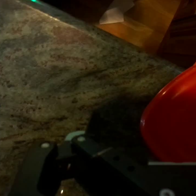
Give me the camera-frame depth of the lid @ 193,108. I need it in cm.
about 28.1 cm

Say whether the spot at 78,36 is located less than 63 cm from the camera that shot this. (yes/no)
yes

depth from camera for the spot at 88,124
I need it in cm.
about 37.1 cm

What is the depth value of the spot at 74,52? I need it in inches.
about 13.3 in

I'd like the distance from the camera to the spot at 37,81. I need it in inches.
about 13.7 in

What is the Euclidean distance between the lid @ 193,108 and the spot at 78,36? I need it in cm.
about 21.3 cm

